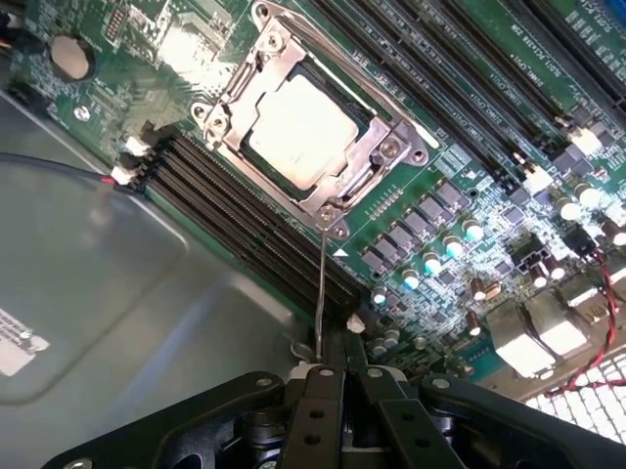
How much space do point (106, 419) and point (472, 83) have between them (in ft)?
0.64

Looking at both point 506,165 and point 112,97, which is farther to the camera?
point 112,97

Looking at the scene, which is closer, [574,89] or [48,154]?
[574,89]

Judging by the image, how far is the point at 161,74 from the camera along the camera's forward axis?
0.19 m

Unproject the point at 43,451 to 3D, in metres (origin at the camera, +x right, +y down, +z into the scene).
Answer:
(-0.086, 0.068, 0.122)

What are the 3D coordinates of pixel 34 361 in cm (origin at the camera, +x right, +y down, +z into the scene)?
(-10.0, 4.4, 13.6)

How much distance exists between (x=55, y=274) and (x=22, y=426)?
0.06m

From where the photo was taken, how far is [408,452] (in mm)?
71

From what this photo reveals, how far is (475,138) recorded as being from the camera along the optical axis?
0.560 ft

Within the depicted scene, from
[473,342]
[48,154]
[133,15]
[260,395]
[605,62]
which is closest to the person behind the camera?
[260,395]

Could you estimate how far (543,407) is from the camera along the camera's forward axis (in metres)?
0.18

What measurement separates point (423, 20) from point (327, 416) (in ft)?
0.50

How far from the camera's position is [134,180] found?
0.20 metres

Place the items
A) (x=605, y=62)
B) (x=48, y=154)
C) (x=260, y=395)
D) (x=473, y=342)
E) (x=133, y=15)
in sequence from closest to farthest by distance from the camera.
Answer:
(x=260, y=395), (x=605, y=62), (x=133, y=15), (x=48, y=154), (x=473, y=342)

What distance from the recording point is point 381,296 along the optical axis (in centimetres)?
21.4

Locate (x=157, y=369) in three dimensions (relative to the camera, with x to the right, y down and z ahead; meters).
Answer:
(-0.067, 0.057, 0.165)

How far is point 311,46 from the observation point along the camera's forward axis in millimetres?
168

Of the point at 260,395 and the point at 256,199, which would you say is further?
the point at 256,199

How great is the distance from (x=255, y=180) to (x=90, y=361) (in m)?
0.11

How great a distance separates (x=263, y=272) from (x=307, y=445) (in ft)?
0.53

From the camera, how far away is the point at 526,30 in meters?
0.15

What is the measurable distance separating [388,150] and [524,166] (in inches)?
2.28

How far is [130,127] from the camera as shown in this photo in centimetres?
20.9
